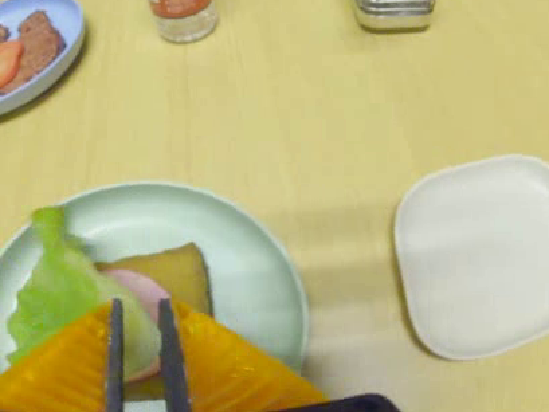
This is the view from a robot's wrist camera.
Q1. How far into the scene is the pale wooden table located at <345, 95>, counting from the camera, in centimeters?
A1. 34.6 centimeters

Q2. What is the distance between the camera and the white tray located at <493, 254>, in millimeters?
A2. 267 millimeters

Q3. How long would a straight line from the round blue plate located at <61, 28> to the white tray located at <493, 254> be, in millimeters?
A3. 486 millimeters

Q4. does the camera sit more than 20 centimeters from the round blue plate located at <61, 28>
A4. yes

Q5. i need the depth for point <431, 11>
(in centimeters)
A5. 35.0 centimeters

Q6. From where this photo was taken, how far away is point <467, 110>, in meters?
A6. 0.329 meters

